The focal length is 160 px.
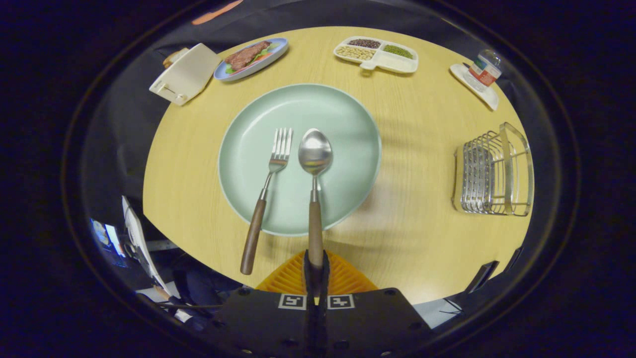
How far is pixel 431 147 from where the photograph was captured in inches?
6.76

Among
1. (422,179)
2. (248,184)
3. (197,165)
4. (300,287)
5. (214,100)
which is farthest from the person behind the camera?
(214,100)

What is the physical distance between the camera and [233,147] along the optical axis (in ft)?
0.642

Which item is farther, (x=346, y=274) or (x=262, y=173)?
(x=262, y=173)

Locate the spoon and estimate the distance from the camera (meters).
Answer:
(314, 164), 0.173 meters

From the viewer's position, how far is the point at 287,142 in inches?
7.59

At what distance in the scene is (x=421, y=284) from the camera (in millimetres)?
141

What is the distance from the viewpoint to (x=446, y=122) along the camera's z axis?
17.2cm

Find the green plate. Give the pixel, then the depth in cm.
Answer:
(347, 124), 18.3 cm

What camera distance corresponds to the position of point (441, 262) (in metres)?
0.142

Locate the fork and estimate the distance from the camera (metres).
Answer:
(256, 225), 0.150 metres

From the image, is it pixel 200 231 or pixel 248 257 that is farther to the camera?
pixel 200 231

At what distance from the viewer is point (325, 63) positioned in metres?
0.219

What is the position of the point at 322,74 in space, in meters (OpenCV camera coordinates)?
(-0.001, -0.210, 0.214)

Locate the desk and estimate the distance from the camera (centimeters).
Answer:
(421, 129), 17.7 centimeters

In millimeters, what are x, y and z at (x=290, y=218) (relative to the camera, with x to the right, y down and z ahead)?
(-36, 49, 177)

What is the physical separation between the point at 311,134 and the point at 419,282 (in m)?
0.266

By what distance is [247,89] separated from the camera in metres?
0.233

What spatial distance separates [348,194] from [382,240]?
76mm

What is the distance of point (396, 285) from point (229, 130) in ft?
1.088

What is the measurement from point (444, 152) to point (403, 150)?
0.068 meters
